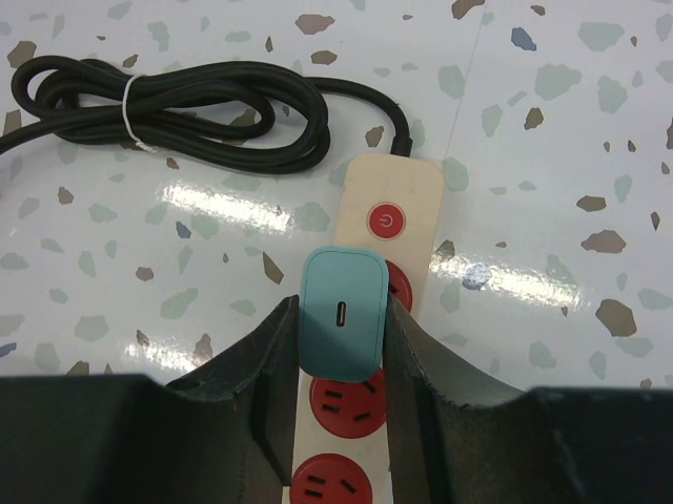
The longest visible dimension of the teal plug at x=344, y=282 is 0.041 m.
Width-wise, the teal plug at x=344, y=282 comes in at 0.026 m.
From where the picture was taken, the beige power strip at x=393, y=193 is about 0.187 m away.
